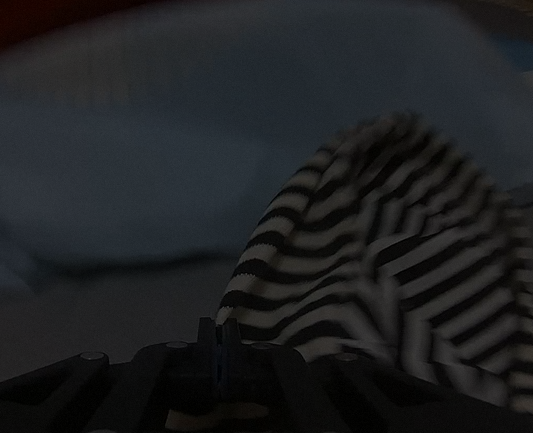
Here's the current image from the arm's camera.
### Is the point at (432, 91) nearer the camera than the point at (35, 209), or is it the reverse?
The point at (35, 209)

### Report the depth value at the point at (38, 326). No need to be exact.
~19 cm

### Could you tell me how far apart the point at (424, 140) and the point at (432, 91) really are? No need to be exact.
~3 cm

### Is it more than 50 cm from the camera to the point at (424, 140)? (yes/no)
No

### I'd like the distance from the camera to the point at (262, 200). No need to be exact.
~22 cm

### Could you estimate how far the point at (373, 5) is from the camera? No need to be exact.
~22 cm

